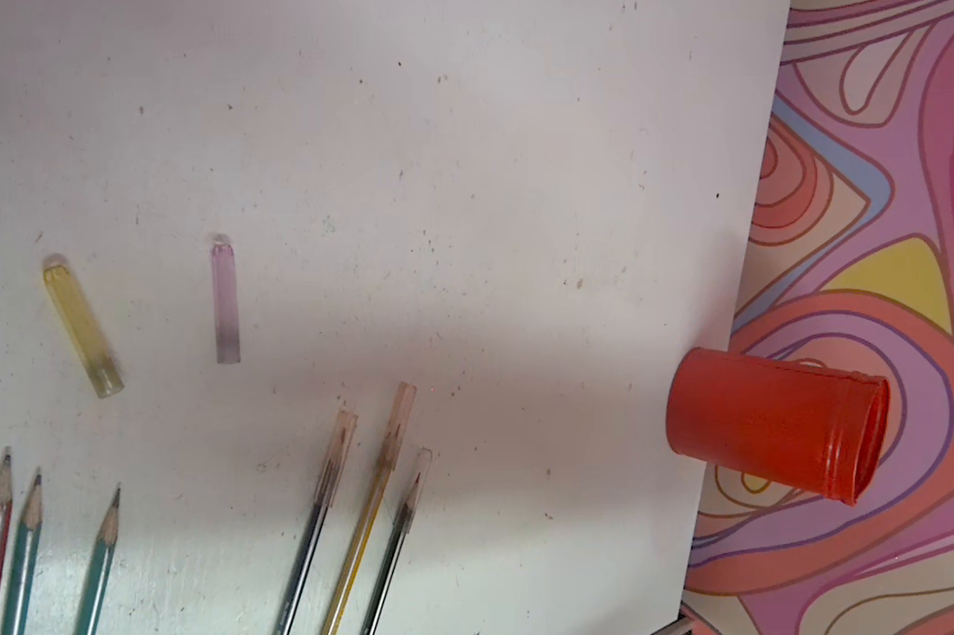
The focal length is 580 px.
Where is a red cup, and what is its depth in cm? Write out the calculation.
Location: (790, 424)
Edges: (765, 477), (786, 361)
Span in the image = √((786 - 765)² + (477 - 361)²) = 118 px
Actual span ≈ 9.7 cm
Distance from the camera = focal length · actual span / span in the image = 580 · 9.7 / 118 = 47.7 cm
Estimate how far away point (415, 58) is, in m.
0.302
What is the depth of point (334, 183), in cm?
28.1
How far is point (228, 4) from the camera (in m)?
0.236
